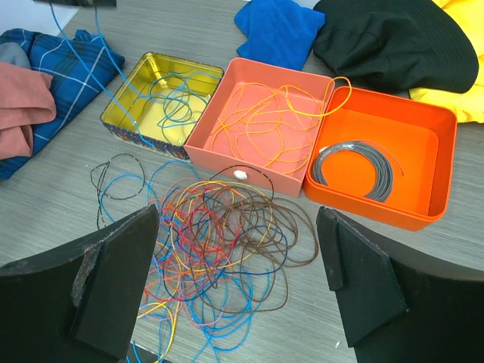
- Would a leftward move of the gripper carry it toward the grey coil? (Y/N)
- N
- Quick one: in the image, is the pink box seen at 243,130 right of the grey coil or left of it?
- left
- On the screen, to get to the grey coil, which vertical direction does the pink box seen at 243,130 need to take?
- down
